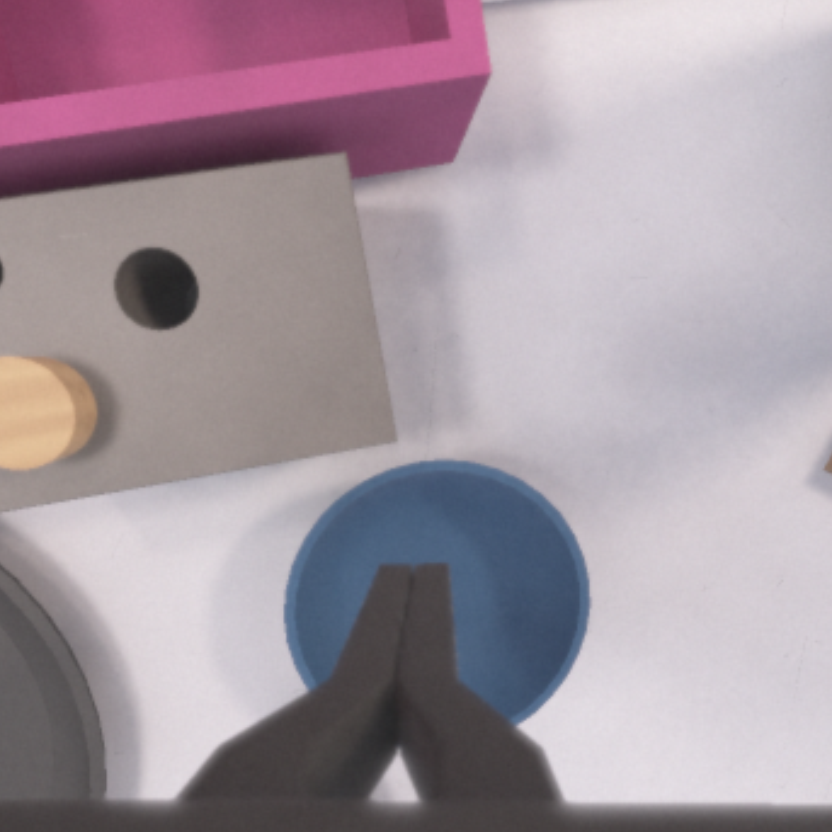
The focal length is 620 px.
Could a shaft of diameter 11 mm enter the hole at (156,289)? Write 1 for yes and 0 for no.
1
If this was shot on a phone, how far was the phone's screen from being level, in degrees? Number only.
7
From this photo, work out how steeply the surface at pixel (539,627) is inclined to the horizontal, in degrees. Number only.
55
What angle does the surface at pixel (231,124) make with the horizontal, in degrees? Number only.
90
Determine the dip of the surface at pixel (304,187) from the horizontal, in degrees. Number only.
0
